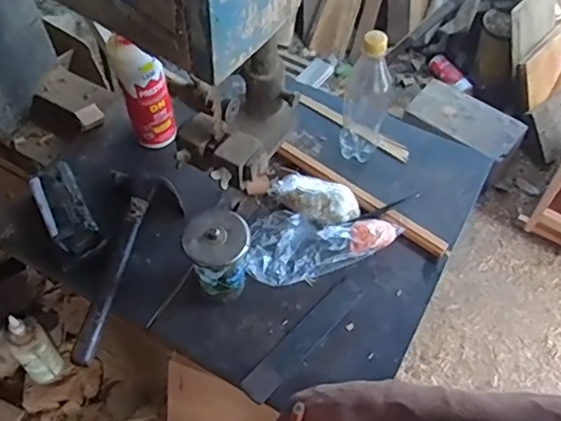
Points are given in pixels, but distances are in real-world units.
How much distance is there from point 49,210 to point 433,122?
144.5cm

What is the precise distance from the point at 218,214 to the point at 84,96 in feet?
1.742

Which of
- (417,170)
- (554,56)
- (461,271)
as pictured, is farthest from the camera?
(554,56)

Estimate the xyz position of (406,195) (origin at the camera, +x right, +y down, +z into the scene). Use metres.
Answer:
(0.188, -0.022, 0.845)

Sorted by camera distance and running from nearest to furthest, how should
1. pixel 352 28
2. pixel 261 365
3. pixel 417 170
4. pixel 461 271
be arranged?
pixel 261 365 → pixel 417 170 → pixel 461 271 → pixel 352 28

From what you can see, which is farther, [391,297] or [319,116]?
[319,116]

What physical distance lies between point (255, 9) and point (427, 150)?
1.606 ft

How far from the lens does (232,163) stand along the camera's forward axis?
0.672 meters

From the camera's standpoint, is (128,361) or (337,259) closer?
(337,259)

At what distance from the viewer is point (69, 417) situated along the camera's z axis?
147.7cm

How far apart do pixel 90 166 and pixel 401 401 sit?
605mm

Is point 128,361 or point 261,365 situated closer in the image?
point 261,365

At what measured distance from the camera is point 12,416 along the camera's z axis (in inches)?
57.91

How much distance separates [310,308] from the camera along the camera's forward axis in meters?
0.738

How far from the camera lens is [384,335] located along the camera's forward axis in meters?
0.721

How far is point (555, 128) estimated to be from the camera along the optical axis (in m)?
1.988

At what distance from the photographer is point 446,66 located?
7.235 ft

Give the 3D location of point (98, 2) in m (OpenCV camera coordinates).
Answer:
(-0.159, -0.182, 0.493)

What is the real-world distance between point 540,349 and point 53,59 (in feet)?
4.905

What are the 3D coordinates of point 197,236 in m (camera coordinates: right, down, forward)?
(-0.098, 0.031, 0.664)

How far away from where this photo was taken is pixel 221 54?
1.536 feet

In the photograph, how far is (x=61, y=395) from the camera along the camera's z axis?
1.497 meters

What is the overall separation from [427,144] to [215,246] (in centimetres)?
42.0
